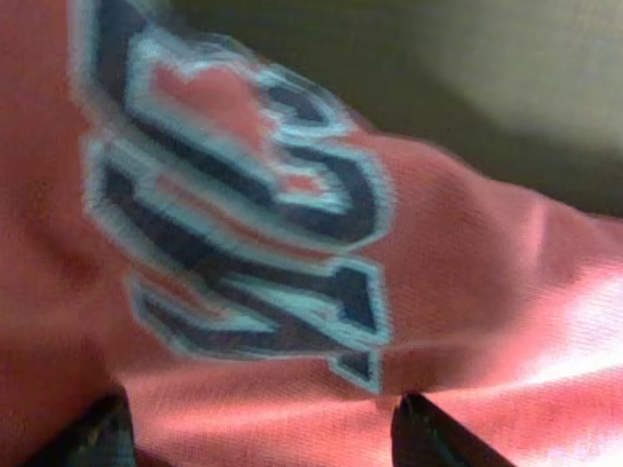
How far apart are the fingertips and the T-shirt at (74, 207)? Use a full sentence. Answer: The Euclidean distance from the gripper fingertips to the T-shirt at (74, 207) is 50 mm.
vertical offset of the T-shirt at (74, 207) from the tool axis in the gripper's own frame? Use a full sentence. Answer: The gripper's vertical error to the T-shirt at (74, 207), expressed in its own frame, is 40 mm up.
